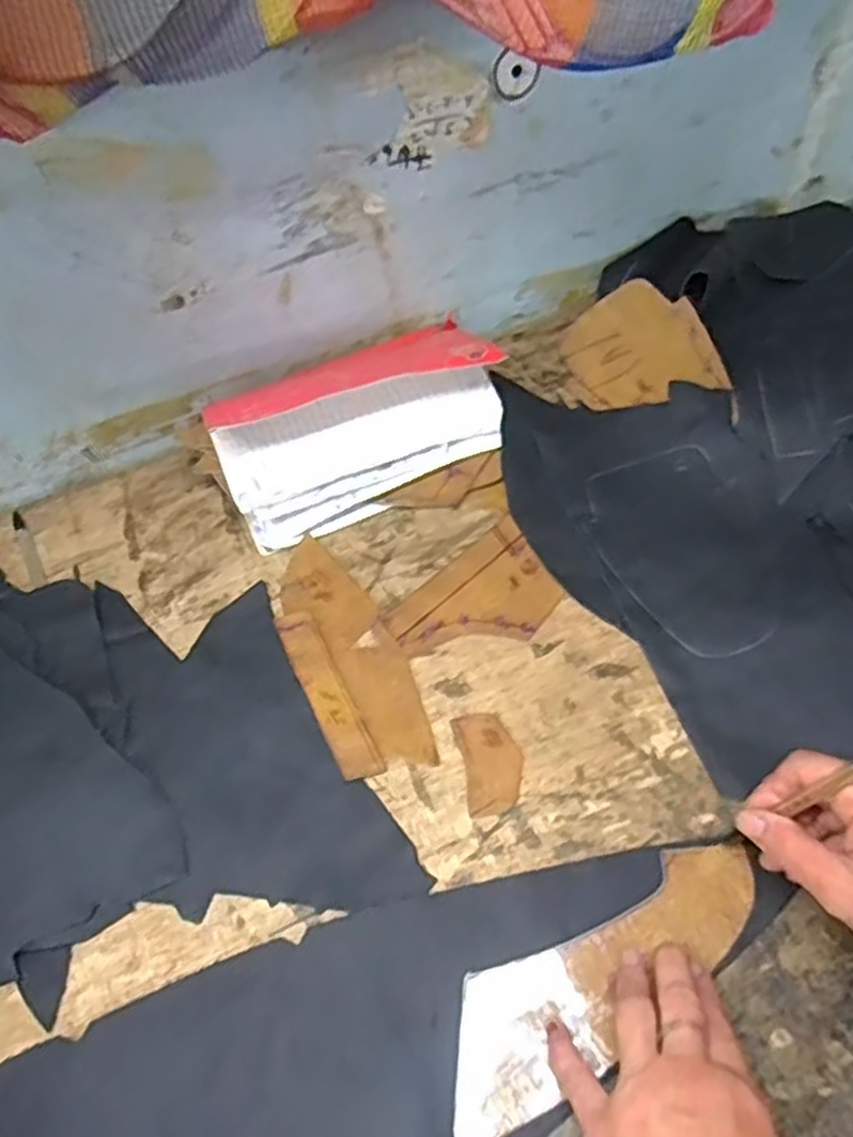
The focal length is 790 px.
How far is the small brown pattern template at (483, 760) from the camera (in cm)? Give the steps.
Opposite edges: (476, 713), (497, 816)
Physical size ≈ 6.0 cm
Size in the image = √((497 - 476)² + (816 - 713)²) = 105 px
Depth = focal length · physical size / size in the image = 790 · 6.0 / 105 = 45.1 cm
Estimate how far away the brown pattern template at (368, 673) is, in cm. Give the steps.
Opposite edges: (306, 539), (417, 764)
Physical size ≈ 15.6 cm
Size in the image = √((417 - 306)² + (764 - 539)²) = 251 px
Depth = focal length · physical size / size in the image = 790 · 15.6 / 251 = 49.1 cm
